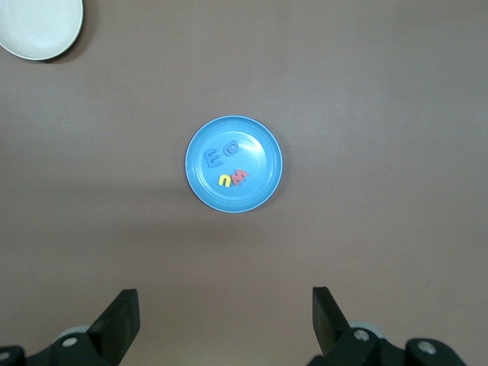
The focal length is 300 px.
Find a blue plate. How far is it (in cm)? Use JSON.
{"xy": [234, 160], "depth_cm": 61.5}
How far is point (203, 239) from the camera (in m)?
0.643
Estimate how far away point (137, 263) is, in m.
0.653
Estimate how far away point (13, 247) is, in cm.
65.6
